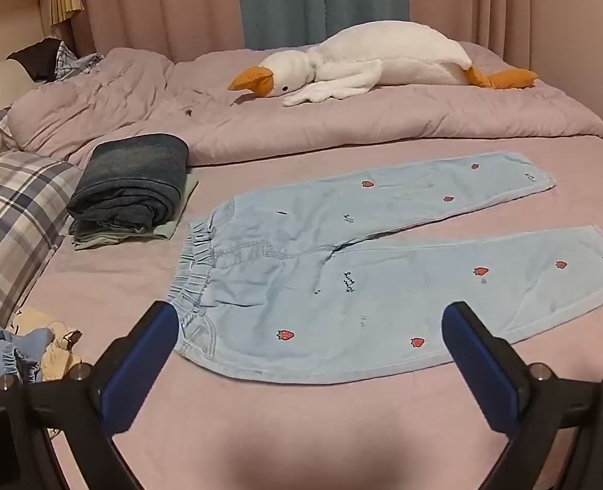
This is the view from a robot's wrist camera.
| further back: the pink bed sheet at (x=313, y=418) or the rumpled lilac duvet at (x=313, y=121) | the rumpled lilac duvet |
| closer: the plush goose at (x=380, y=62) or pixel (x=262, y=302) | pixel (x=262, y=302) |
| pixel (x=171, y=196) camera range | 50.0cm |
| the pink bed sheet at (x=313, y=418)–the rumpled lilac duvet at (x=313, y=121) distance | 56.2cm |
